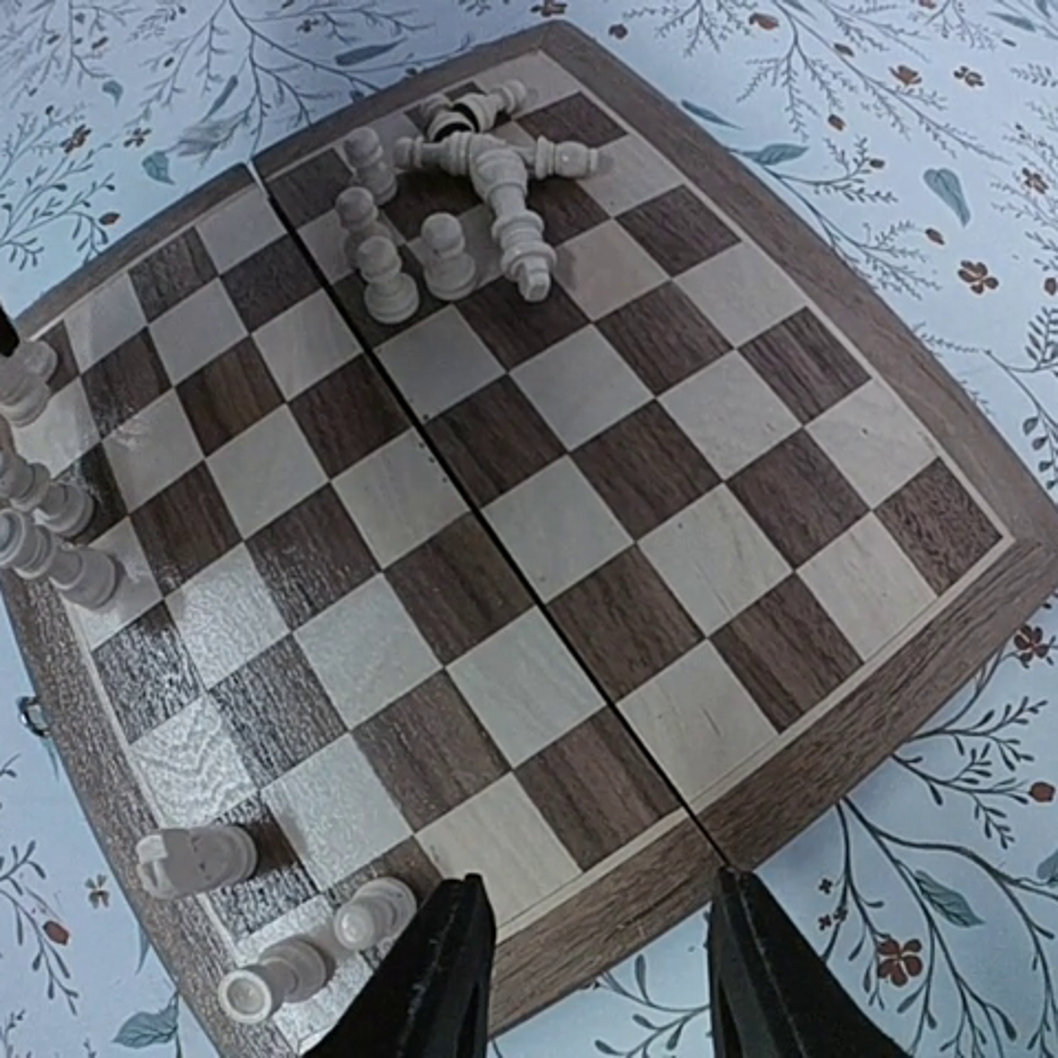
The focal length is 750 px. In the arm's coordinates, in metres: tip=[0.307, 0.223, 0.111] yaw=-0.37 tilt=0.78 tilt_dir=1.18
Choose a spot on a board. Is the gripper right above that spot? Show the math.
Board: pixel (554, 596)
Spot straight below the gripper: (589, 852)
Offset right in the picture ~ -0.008 m
Offset up in the picture ~ 0.064 m
Picture right, in the arm's axes = (cos(yaw), sin(yaw)) = (cos(-0.37), sin(-0.37)) = (0.932, -0.362)
Picture up, in the arm's axes = (-sin(yaw), cos(yaw)) = (0.362, 0.932)
Move = offset right * picture right + offset up * picture up = -0.008 * (0.932, -0.362) + 0.064 * (0.362, 0.932) = (0.016, 0.063) m
Goal = tip + move = (0.307, 0.223) + (0.016, 0.063) = (0.323, 0.286) m
Length of the move = sqrt(0.016**2 + 0.063**2) = 0.065 m
Lined up (within 0.02 m)? 0.065 >= 0.02, so no
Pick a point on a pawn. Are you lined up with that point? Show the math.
Pawn: pixel (452, 274)
Spot straight below the gripper: (589, 852)
Offset right in the picture ~ -0.036 m
Offset up in the picture ~ 0.157 m
Picture right, in the arm's axes = (cos(yaw), sin(yaw)) = (cos(-0.37), sin(-0.37)) = (0.932, -0.362)
Picture up, in the arm's axes = (-sin(yaw), cos(yaw)) = (0.362, 0.932)
Move = offset right * picture right + offset up * picture up = -0.036 * (0.932, -0.362) + 0.157 * (0.362, 0.932) = (0.023, 0.159) m
Goal = tip + move = (0.307, 0.223) + (0.023, 0.159) = (0.330, 0.382) m
Length of the move = sqrt(0.023**2 + 0.159**2) = 0.161 m
Lined up (within 0.02 m)? 0.161 >= 0.02, so no
